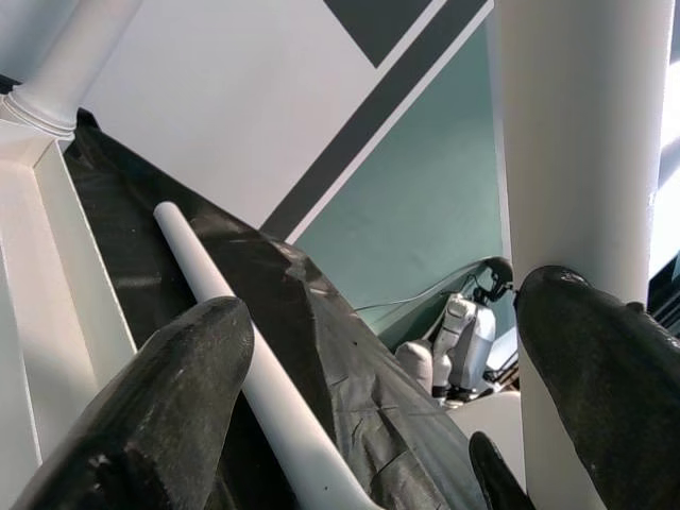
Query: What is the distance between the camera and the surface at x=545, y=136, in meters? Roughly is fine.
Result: 0.09
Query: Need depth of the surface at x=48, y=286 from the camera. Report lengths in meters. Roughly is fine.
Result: 0.23
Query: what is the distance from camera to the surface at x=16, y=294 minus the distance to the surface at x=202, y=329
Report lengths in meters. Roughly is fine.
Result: 0.13
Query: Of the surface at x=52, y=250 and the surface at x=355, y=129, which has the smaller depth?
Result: surface at x=52, y=250
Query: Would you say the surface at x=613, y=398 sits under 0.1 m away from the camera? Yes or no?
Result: Yes
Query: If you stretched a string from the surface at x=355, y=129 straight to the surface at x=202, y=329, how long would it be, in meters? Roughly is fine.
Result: 0.71
